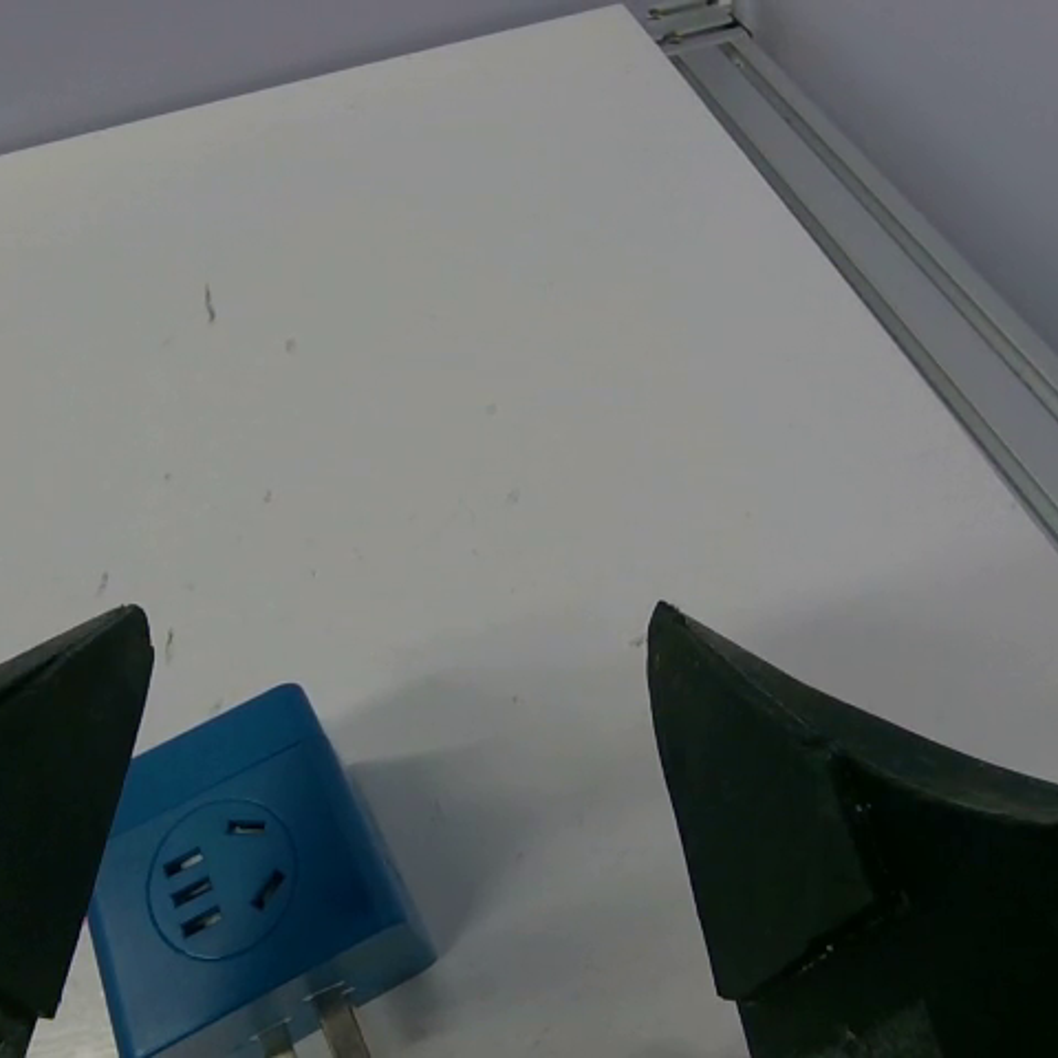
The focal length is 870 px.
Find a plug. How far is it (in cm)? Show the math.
Pixel: (252, 915)
Endpoints: (102, 973), (381, 842)
Span in the image = sqrt((381 - 102)**2 + (973 - 842)**2) = 308 px
Real span ~ 5.9 cm
Distance = focal length * real span / span in the image = 870 * 5.9 / 308 = 16.7 cm
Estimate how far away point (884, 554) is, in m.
0.262
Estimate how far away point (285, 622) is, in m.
0.275
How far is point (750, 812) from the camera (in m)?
0.101
